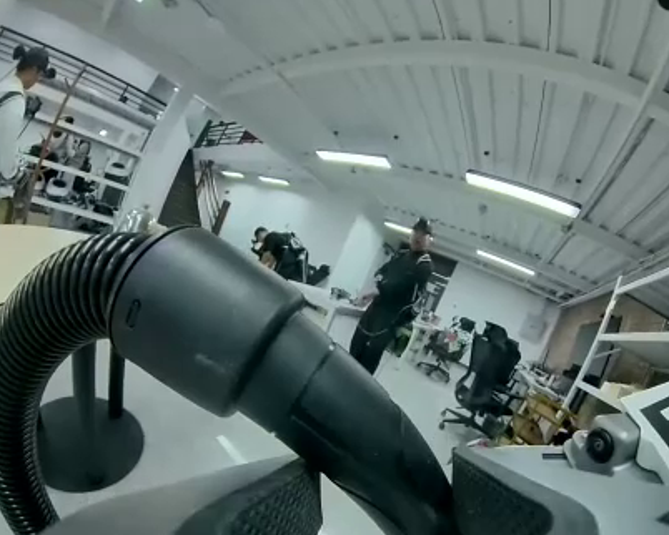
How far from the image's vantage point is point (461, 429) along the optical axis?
2.00 metres

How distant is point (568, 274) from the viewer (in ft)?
11.94

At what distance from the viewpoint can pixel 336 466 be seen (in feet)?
0.23

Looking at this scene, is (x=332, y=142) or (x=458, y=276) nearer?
(x=332, y=142)

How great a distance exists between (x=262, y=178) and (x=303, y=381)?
7.04m

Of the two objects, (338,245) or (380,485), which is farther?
(338,245)

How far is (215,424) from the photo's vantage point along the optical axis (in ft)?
3.86

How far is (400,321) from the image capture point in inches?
81.50

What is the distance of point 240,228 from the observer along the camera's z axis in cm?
654.0

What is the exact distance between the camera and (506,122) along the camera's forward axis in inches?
75.27

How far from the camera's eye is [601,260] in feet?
8.55

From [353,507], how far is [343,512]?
68 mm

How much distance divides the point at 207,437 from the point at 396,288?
1680 millimetres

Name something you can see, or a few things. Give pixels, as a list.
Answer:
- hose (4, 389)

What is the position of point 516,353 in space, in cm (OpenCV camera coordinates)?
(292.5, 128.7, 322.0)

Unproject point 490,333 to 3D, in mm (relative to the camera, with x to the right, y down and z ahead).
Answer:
(1392, 550, 1929)

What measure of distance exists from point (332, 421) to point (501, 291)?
5.68 meters

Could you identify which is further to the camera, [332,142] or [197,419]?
[332,142]
